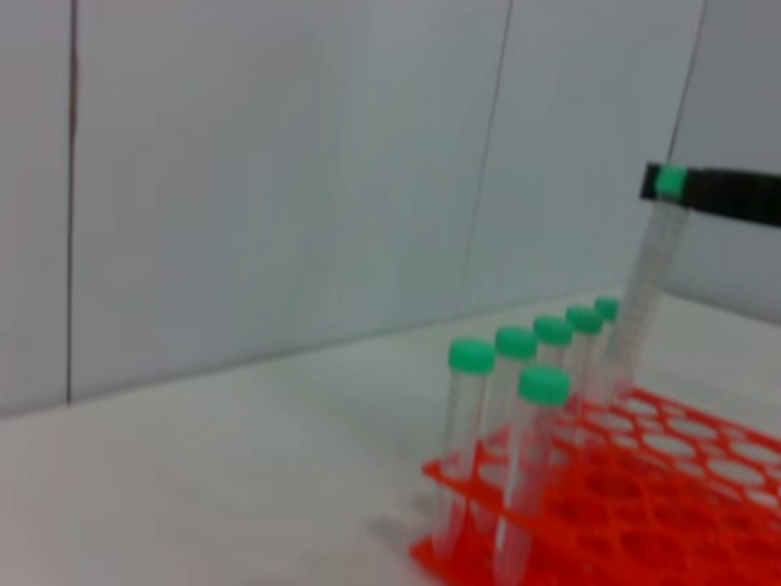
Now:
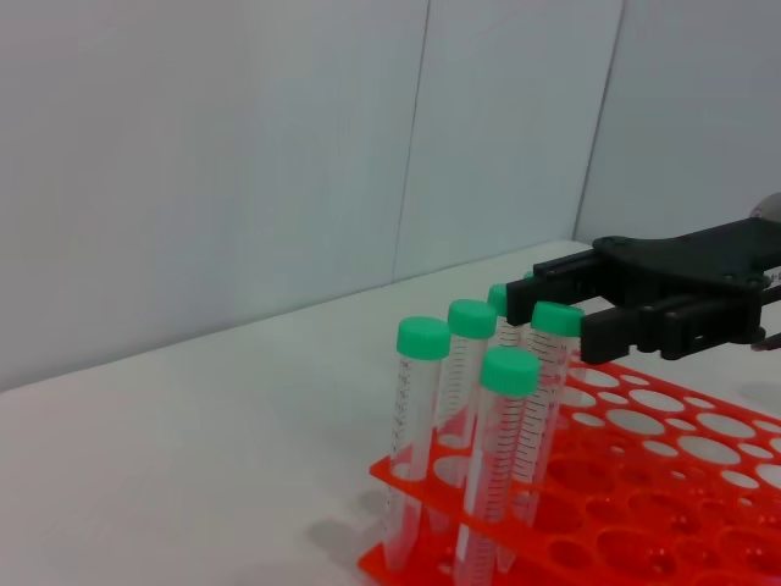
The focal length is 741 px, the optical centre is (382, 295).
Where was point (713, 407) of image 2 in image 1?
[744, 435]
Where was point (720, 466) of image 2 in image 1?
[746, 485]
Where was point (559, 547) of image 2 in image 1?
[584, 543]
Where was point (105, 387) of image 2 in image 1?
[196, 394]
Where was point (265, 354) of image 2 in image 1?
[334, 373]
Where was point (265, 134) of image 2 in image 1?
[343, 177]
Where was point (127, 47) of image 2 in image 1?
[231, 102]
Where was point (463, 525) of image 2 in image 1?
[501, 518]
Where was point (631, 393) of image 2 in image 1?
[667, 420]
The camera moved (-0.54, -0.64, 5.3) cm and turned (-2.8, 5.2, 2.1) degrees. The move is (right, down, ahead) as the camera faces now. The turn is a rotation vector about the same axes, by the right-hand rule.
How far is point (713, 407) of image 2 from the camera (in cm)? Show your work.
Match in image 1: (744, 435)
Lens distortion: small
Corrected for the turn = (744, 435) rotated by (2.8, -5.2, -2.1) degrees = (666, 382)
Parallax in x = 666 − 713 = -47 px
Pixels from centre = 666 − 382 = 284 px
Depth = (focal length × move right − pixels from centre × move ahead) / parallax = (741 × (-0.54) − 284 × 5.3) / (-47) = (-400.14 − 1505.2) / (-47) = -1905.34 / (-47) = 40.5 cm
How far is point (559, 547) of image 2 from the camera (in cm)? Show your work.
Match in image 1: (584, 543)
Lens distortion: small
Corrected for the turn = (584, 543) rotated by (2.8, -5.2, -2.1) degrees = (519, 493)
Parallax in y = 493 − 547 = -54 px
Pixels from centre = 493 − 295 = 198 px
Depth = (focal length × move down − pixels from centre × move ahead) / parallax = (741 × (-0.64) − 198 × 5.3) / (-54) = (-474.24 − 1049.4) / (-54) = -1523.64 / (-54) = 28.2 cm
